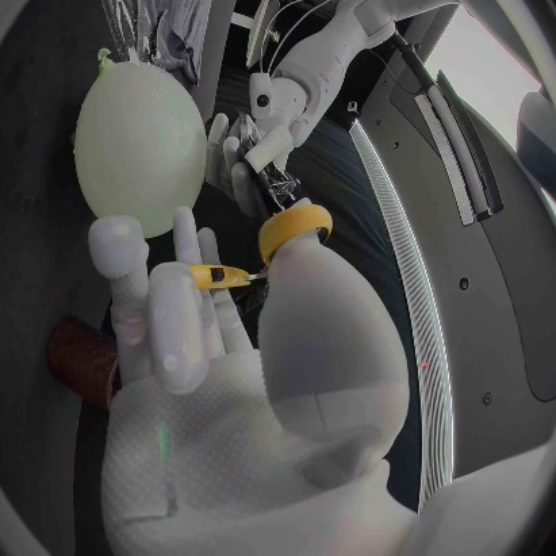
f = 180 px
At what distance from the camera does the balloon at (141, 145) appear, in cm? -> approx. 11.1 cm
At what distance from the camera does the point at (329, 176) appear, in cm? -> approx. 154.6 cm
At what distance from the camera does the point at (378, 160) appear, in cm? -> approx. 185.8 cm
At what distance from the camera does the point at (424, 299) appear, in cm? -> approx. 128.0 cm
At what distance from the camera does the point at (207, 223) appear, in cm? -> approx. 82.5 cm
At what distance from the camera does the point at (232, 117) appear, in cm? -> approx. 122.8 cm
